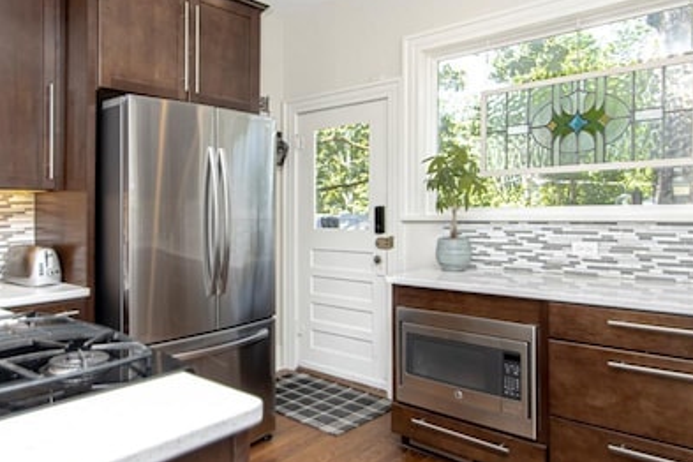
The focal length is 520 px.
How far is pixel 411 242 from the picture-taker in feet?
11.0

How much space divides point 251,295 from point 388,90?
1639 mm

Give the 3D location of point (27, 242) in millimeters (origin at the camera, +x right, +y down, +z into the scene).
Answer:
(-1673, 64, 2510)

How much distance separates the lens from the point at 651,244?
105 inches

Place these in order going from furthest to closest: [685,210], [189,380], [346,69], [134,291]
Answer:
[346,69], [685,210], [134,291], [189,380]

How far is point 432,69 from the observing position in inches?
132

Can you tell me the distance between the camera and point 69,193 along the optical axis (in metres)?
2.28

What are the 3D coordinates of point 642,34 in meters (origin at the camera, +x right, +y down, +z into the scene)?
(1.42, -0.96, 2.77)

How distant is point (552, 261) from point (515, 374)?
77 centimetres

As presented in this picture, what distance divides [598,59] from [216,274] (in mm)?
2236

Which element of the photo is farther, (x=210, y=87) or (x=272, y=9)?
(x=272, y=9)

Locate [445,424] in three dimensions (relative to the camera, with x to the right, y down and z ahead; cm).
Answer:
(45, 92, 264)

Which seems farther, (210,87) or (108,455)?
(210,87)

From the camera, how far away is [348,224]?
3.70m

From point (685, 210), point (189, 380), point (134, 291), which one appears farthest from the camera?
point (685, 210)

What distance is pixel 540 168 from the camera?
299 centimetres

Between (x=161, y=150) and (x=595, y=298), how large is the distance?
6.20 ft

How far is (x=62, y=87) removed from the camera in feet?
7.56

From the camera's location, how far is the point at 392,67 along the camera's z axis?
3422 millimetres

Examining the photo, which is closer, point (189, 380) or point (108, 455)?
point (108, 455)

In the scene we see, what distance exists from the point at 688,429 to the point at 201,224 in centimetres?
204

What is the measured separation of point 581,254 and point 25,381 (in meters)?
2.68

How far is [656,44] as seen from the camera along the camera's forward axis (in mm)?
2742
